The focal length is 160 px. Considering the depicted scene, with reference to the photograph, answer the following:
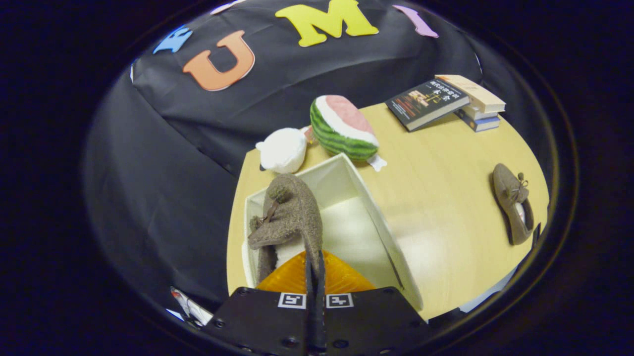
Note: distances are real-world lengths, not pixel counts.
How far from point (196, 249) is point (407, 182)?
103.8 cm

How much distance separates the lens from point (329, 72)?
507mm

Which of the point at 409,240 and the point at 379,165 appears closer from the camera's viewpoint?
the point at 409,240

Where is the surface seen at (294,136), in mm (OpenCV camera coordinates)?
(-78, -151, 449)

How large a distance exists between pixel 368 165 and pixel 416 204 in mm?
176

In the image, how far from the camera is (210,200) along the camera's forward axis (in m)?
0.743

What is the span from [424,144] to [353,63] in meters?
0.471

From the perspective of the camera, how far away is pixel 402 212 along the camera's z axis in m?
0.305

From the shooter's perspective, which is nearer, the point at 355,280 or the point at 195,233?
the point at 355,280

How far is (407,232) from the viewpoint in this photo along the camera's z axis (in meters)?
0.275

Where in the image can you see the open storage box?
(379,217)

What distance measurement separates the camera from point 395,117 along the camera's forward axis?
1.589 feet

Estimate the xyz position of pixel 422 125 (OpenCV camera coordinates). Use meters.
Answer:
(0.304, -0.192, 0.381)

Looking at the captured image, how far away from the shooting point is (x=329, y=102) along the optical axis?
39.9 centimetres

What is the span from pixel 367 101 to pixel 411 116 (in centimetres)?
31.5

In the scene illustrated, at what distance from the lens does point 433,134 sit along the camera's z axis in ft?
1.247

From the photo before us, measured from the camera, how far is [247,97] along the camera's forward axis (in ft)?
1.831
